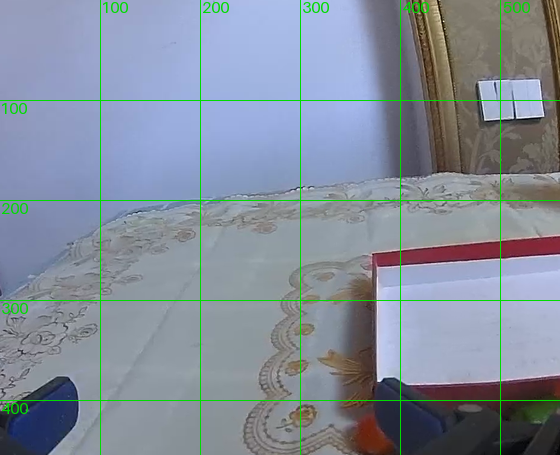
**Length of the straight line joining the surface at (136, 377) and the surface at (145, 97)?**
About 810 millimeters.

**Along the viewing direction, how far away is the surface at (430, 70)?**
About 887 millimeters.

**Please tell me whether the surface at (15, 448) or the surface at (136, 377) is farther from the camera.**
The surface at (136, 377).

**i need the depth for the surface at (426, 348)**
About 319 millimeters.

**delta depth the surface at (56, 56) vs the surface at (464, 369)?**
About 670 millimeters.

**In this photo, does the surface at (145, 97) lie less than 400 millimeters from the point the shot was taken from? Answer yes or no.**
No.

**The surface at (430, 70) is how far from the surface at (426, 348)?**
About 741 millimeters.

